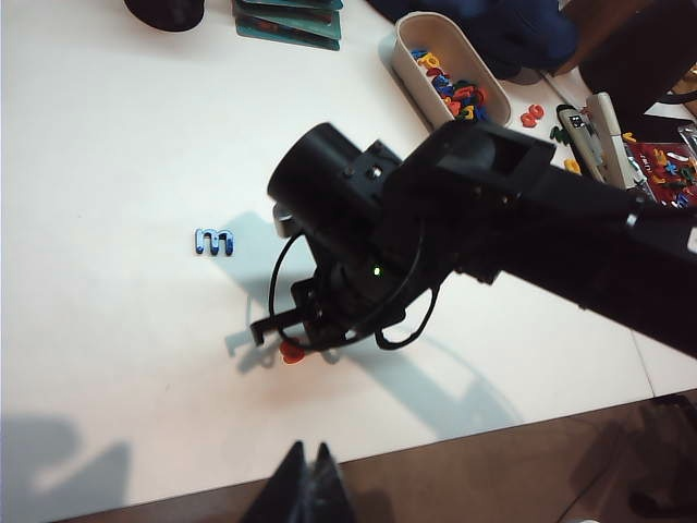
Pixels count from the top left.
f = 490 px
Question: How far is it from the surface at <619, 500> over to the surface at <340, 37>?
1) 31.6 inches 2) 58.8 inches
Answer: 2

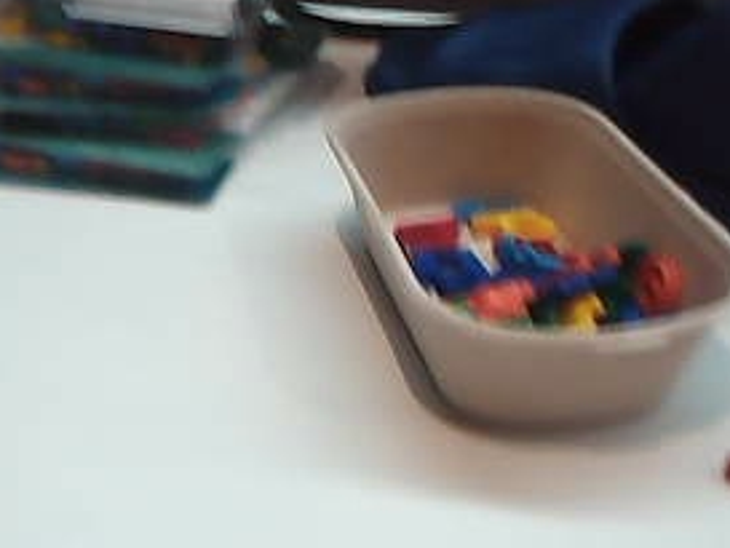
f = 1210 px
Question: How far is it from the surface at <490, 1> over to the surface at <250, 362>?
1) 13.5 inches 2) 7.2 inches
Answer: 1

